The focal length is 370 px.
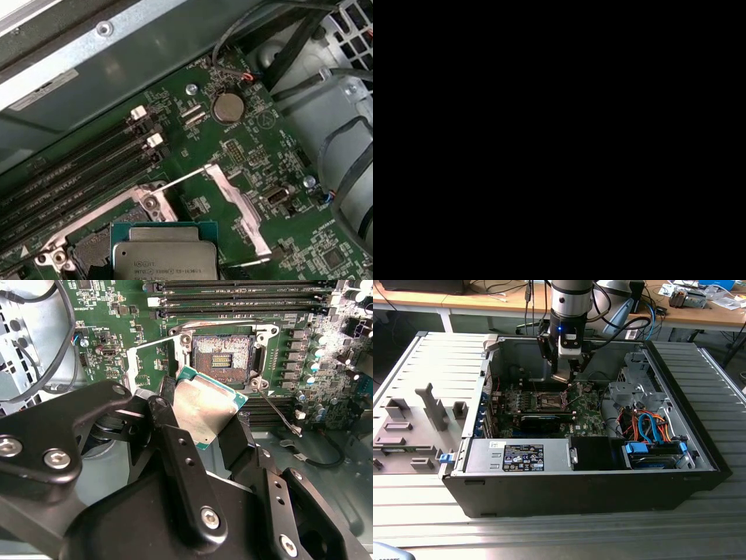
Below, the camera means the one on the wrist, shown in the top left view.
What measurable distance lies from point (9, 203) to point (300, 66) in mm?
229

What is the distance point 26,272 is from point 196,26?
0.633ft

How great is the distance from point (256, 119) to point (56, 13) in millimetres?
181

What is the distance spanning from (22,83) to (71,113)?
0.329 ft

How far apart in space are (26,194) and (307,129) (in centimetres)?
20.3

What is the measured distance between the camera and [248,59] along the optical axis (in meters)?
0.278

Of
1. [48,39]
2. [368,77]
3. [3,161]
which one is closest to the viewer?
[48,39]

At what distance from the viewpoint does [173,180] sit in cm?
25.3

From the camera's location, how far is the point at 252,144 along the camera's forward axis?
0.852ft

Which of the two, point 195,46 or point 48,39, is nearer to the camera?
point 48,39

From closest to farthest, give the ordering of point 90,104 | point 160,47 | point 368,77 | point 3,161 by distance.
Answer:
point 160,47 → point 90,104 → point 3,161 → point 368,77

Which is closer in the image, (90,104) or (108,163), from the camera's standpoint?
(90,104)

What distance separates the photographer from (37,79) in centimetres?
10.4

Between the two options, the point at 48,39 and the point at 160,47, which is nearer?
the point at 48,39

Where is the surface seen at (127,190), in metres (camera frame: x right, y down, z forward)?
(-0.040, 0.034, 0.249)

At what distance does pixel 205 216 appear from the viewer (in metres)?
0.254

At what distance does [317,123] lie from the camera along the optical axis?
0.918 ft

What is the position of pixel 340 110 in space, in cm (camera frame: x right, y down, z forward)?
(11.1, -2.2, 28.2)

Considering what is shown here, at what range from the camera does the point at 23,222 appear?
0.793 ft

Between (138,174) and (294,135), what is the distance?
0.110 meters

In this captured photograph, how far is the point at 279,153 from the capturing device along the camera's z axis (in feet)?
0.856

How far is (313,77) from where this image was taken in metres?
0.280

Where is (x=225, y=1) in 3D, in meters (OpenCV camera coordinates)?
(0.018, -0.064, 0.174)
